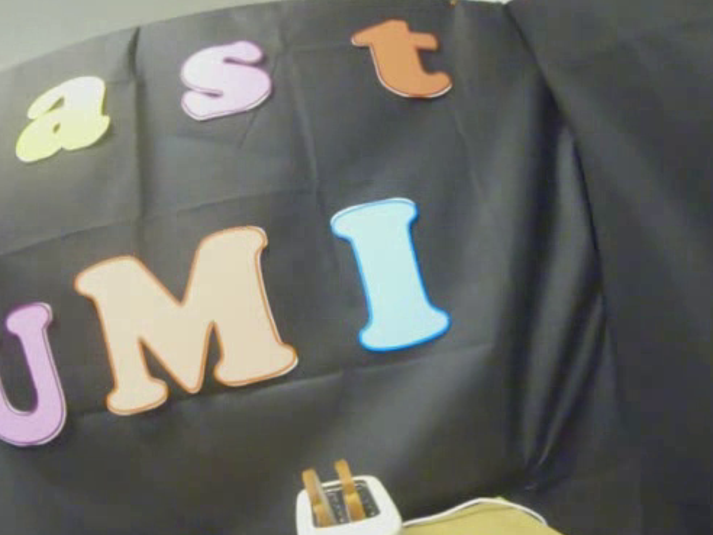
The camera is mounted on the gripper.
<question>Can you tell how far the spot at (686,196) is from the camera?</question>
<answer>~726mm</answer>
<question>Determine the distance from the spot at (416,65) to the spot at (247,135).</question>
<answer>~436mm</answer>
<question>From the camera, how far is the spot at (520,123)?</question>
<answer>~991mm</answer>
